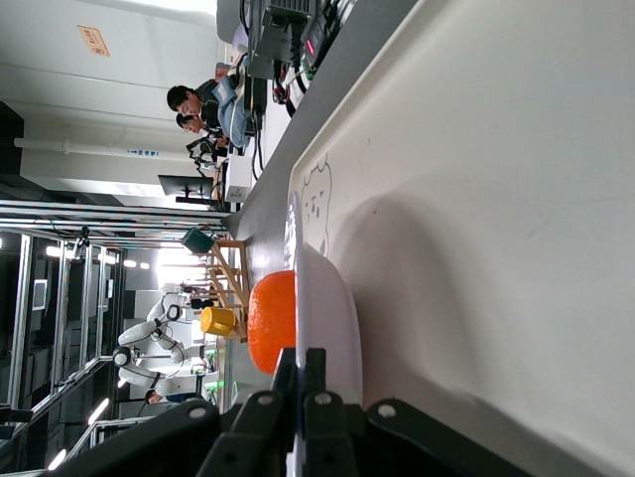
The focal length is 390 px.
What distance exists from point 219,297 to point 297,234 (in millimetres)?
976

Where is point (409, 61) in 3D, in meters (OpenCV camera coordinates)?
(0.045, -0.091, 0.195)

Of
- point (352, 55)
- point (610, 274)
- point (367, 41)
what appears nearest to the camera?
point (610, 274)

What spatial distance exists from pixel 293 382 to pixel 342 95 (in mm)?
232

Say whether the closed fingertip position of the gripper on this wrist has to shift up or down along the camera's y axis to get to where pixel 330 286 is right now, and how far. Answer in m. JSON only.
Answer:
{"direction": "up", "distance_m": 0.035}

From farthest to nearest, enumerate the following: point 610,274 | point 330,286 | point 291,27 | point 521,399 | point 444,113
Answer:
point 291,27
point 330,286
point 444,113
point 521,399
point 610,274

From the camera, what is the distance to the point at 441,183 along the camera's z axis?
0.16 metres

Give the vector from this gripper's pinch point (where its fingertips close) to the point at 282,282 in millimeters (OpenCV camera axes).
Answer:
(-13, -33, 74)

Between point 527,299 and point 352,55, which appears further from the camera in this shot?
point 352,55

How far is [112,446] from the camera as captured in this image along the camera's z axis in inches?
3.86

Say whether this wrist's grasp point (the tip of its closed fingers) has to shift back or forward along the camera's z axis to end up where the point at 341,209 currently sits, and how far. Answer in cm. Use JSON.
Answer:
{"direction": "forward", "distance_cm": 12.3}

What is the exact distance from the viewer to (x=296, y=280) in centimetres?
18.4

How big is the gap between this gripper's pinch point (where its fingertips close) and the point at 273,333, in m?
0.06

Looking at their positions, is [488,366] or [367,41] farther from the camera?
[367,41]

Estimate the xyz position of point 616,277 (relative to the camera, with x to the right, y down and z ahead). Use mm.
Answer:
(71, 9, 91)

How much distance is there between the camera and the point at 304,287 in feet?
0.60

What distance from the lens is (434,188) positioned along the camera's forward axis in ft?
0.55

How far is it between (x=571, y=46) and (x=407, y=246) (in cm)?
10.4

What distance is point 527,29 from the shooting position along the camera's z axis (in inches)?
4.77

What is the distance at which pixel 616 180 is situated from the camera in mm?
92

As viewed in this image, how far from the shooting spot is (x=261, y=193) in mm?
753

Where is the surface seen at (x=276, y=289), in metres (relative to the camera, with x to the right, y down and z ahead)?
(-0.027, 0.030, 0.234)

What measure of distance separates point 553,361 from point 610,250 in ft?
0.11

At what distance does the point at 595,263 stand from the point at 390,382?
128 millimetres

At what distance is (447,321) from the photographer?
154mm

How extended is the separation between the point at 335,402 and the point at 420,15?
174 millimetres

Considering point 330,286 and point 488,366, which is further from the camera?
point 330,286
